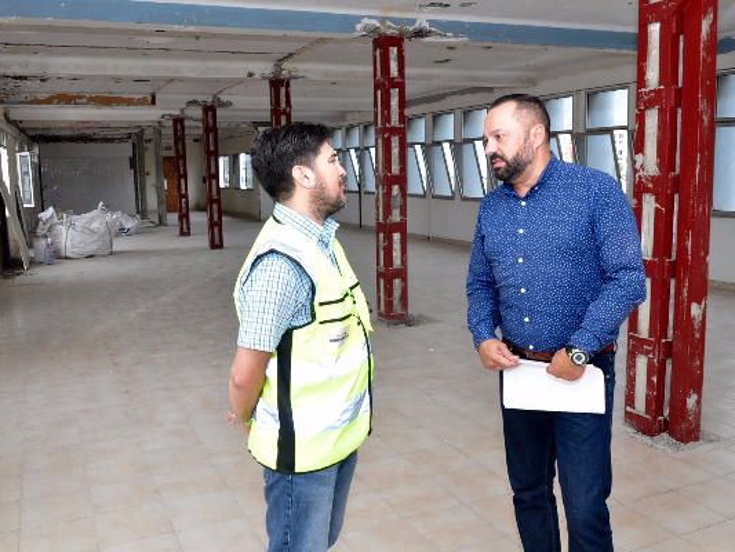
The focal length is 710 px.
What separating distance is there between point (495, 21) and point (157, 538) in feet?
19.1

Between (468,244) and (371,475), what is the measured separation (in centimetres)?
1016

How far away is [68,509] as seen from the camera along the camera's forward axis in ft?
10.3

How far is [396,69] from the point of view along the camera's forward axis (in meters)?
6.66

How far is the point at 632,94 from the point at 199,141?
20.5 meters

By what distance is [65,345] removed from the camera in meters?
6.24

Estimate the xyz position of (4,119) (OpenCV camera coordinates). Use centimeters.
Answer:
(-710, -306, 1368)

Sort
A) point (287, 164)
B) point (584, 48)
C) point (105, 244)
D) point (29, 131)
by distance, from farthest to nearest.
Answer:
point (29, 131)
point (105, 244)
point (584, 48)
point (287, 164)

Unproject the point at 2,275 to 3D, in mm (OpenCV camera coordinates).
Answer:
(-5460, -10, 10447)

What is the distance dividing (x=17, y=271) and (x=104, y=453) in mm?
8183

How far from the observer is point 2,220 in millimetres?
11197

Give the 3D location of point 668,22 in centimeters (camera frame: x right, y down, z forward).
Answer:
(146, -123, 352)

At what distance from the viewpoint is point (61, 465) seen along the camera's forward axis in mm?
3614

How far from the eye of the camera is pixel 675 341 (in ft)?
12.0

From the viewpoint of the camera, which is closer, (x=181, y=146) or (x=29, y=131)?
(x=181, y=146)

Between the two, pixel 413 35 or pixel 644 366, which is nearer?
pixel 644 366

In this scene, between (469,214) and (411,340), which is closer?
(411,340)

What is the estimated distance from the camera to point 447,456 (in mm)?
3689

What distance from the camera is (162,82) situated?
1039 centimetres

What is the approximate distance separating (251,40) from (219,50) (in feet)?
2.22

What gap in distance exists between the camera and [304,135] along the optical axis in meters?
1.68

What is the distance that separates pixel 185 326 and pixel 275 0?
124 inches

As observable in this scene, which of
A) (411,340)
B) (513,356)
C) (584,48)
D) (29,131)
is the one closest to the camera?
(513,356)
